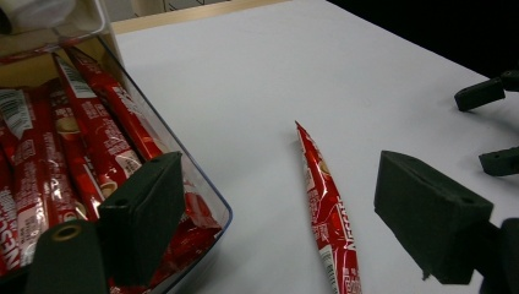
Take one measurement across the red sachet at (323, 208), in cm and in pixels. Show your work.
True span ≈ 2.2 cm
Endpoints: (311, 212), (343, 204)
Apparent span = √((343 − 311)² + (212 − 204)²) = 33 px
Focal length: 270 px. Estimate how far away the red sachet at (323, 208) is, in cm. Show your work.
Distance from the camera = focal length × true span / apparent span = 270 × 2.2 / 33 = 18.0 cm
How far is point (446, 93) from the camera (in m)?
0.31
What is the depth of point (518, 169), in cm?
20.9
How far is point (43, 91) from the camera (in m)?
0.16
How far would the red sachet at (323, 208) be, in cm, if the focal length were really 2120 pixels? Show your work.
Distance from the camera = focal length × true span / apparent span = 2120 × 2.2 / 33 = 141.3 cm
